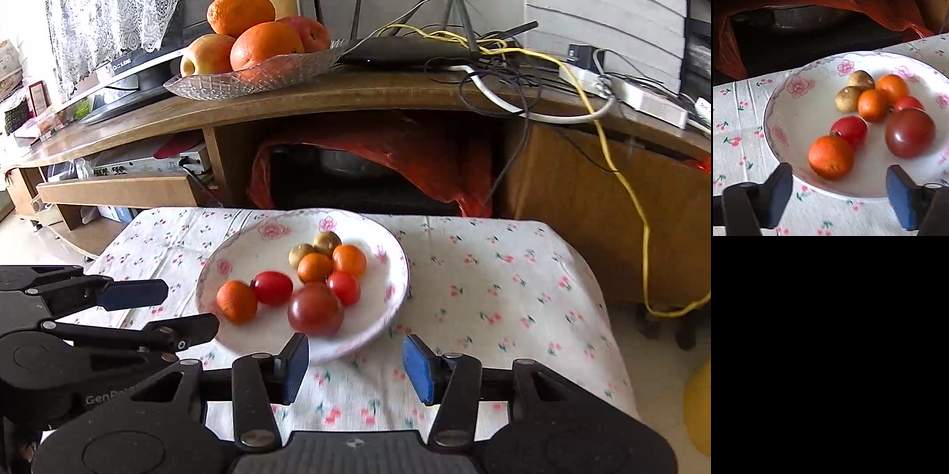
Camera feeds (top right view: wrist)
Query: What's the grasp width for the big dark tomato seen at (909, 132)? I need it in millimetres. Number only.
Result: 43
Query: Checking: how far is the big dark tomato seen at (909, 132) from the white floral plate seen at (792, 104)? I need it in millimetres. Number only.
Result: 120
Query: From where the camera stands, is the big dark tomato seen at (909, 132) or the white floral plate seen at (792, 104) closer?
Result: big dark tomato
